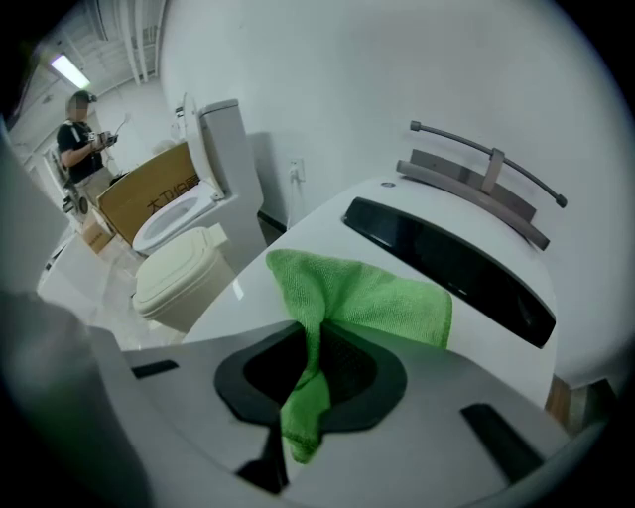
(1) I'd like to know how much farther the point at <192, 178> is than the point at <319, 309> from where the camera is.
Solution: 55.6 cm
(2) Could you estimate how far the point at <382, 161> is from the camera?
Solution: 30.0 cm
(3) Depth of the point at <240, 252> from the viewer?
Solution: 65.8 cm
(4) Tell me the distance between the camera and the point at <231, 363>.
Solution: 4.9 cm
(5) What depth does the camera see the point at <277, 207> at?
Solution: 78.0 cm
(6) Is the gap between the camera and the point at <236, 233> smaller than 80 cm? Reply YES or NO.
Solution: YES
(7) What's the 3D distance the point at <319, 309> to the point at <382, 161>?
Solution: 35.0 cm
